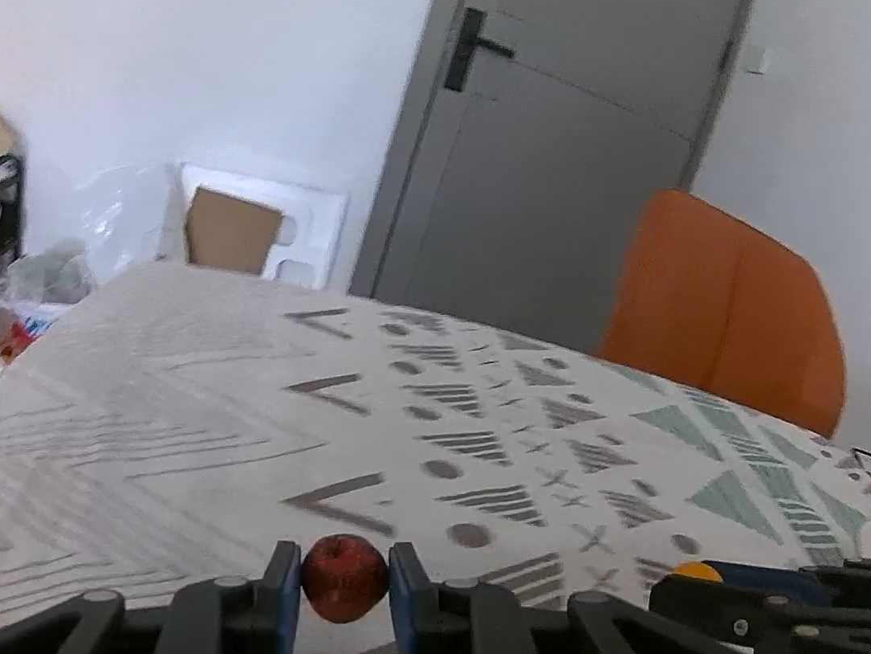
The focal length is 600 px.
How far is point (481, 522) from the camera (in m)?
0.245
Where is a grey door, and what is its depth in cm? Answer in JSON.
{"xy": [579, 80], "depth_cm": 131.7}
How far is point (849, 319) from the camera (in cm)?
87.7
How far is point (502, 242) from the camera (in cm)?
156.8
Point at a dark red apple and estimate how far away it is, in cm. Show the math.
Location: (344, 578)
Edge pixels: (344, 534), (344, 623)
Apparent span = 623 − 534 = 89 px
Physical span ≈ 2.1 cm
Distance from the camera = focal length × physical span ÷ apparent span = 600 × 2.1 ÷ 89 = 14.2 cm
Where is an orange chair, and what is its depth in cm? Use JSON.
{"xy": [732, 305], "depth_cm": 69.9}
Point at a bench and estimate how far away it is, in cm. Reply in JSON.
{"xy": [162, 434], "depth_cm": 24.6}
